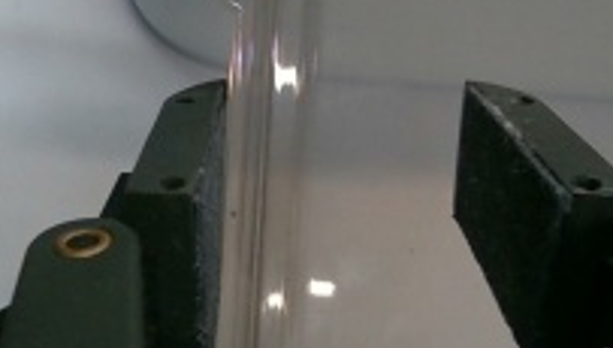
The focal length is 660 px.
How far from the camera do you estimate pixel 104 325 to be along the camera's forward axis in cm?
5.7

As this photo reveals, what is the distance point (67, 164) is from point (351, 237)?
0.224 ft

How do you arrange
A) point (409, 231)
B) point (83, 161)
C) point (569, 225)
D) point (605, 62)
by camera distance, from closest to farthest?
point (569, 225) → point (83, 161) → point (409, 231) → point (605, 62)

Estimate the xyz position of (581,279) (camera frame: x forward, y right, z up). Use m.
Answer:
(0.078, 0.032, -0.012)

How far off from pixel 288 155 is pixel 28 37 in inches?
2.69

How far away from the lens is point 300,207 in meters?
0.159

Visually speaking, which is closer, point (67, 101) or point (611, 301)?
point (611, 301)

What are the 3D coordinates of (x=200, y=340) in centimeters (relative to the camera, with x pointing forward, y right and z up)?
(8.1, -1.3, -2.0)

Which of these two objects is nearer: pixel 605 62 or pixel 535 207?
pixel 535 207

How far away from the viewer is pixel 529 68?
198 mm

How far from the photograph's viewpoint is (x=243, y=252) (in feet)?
0.460

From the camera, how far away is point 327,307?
0.146 m

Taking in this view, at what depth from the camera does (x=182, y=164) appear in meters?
0.080

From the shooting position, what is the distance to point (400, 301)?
0.517 feet

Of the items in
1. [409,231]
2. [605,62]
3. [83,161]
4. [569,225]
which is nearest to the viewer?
[569,225]

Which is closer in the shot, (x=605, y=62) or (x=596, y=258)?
(x=596, y=258)

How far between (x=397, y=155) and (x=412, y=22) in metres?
0.037

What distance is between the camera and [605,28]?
0.606 feet

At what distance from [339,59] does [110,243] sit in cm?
11.5

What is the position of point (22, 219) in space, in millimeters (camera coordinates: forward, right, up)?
(131, -57, -9)

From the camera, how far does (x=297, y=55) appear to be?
16.8cm

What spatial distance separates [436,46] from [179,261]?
12.0 cm

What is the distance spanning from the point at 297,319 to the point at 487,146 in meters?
0.065
